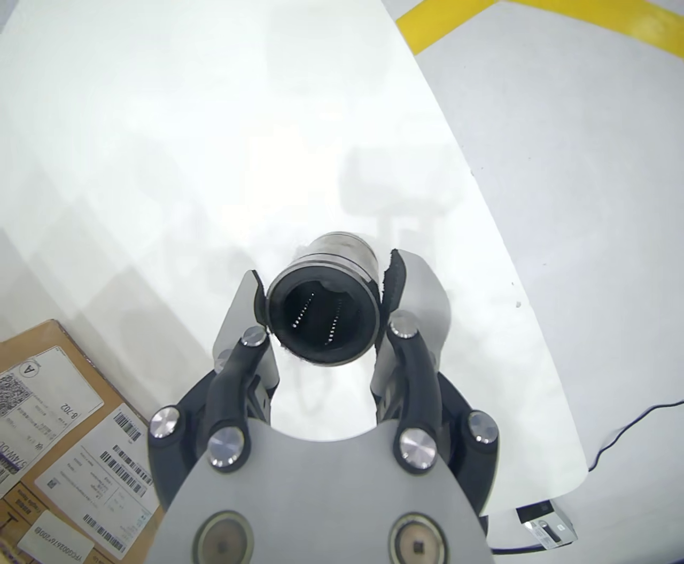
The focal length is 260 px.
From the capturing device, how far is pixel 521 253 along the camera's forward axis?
700mm

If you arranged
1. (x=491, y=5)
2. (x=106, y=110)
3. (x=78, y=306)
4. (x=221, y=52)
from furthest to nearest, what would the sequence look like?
(x=491, y=5)
(x=78, y=306)
(x=106, y=110)
(x=221, y=52)

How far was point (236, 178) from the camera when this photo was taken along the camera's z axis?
16.2 centimetres

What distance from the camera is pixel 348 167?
148mm

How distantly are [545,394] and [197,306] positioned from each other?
0.275m

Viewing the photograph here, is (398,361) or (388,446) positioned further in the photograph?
(398,361)

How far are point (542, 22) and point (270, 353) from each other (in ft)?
3.063

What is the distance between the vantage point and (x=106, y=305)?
8.70 inches

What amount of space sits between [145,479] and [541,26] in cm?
109.7

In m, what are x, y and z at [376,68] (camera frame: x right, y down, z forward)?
(0.023, -0.106, 0.128)

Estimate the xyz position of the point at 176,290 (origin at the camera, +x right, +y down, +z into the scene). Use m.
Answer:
(-0.125, 0.016, 0.201)

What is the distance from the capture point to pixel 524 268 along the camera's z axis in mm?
710

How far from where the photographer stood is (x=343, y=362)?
10.9cm

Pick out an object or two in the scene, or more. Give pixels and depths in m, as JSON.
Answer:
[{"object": "white tabletop", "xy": [213, 133], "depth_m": 0.154}, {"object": "hollow metal cylinder", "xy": [326, 300], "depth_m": 0.120}]

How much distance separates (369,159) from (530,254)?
2.552 ft

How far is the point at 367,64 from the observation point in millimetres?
128

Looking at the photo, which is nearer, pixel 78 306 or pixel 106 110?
pixel 106 110

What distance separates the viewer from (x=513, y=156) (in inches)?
24.99
